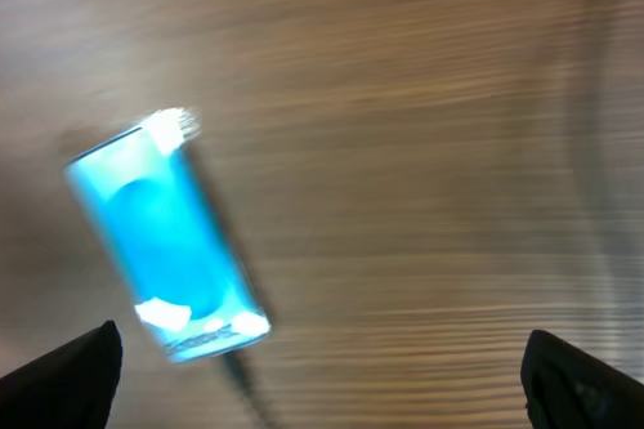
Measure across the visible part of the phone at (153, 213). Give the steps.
Real size ~ 14.7 cm
Opposite edges: (122, 133), (210, 355)
Apparent size = sqrt((210 - 122)**2 + (355 - 133)**2) = 239 px
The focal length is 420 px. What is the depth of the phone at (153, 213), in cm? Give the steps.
Distance = focal length * real size / apparent size = 420 * 14.7 / 239 = 25.8 cm
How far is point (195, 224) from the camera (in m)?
0.242
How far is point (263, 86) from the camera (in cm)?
22.9
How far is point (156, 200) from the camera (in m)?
0.241
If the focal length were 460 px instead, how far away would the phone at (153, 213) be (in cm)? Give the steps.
Distance = focal length * real size / apparent size = 460 * 14.7 / 239 = 28.3 cm
